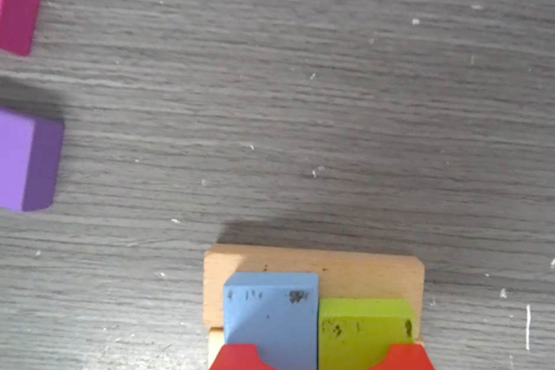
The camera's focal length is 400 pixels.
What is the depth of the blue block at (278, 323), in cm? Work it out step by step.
True size ≈ 2.8 cm
Edge pixels: (224, 323), (317, 324)
Apparent size = √((317 - 224)² + (324 - 323)²) = 93 px
Distance = focal length × true size / apparent size = 400 × 2.8 / 93 = 12.0 cm
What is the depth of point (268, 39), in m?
0.138
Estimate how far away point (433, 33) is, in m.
0.138
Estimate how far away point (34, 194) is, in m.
0.136
